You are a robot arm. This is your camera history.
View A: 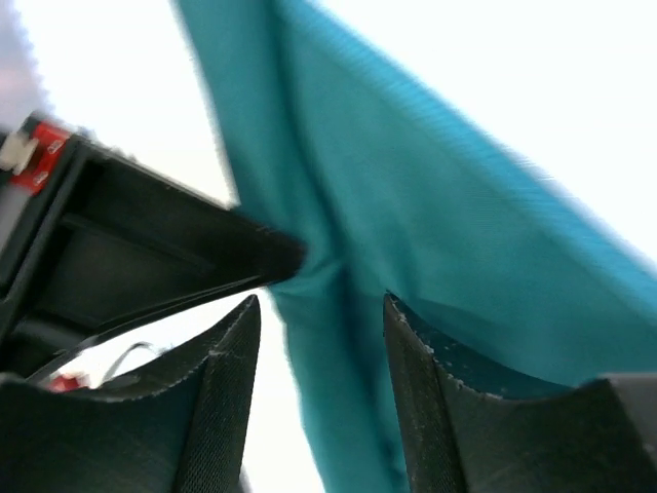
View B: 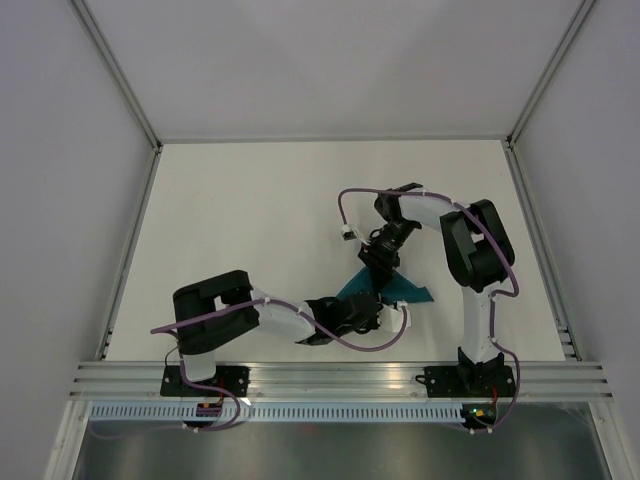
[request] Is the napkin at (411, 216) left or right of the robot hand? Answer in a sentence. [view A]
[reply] I'm going with right.
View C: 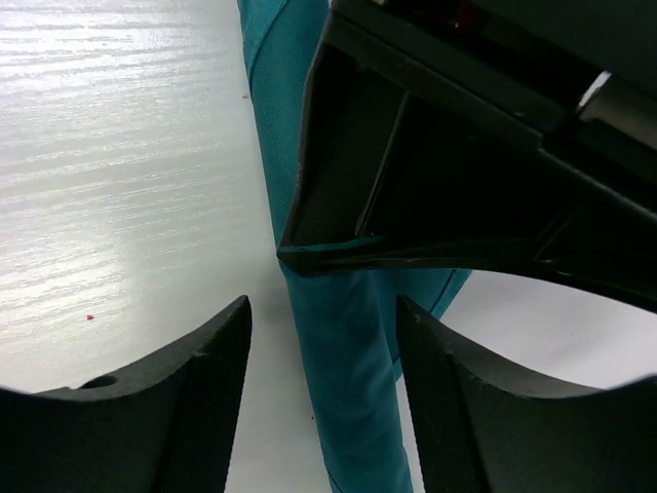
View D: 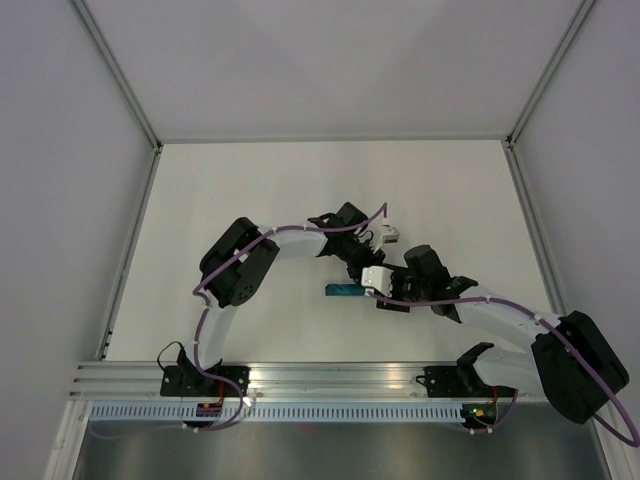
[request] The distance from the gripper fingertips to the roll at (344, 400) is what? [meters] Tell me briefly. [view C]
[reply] About 0.040m from the roll at (344, 400).
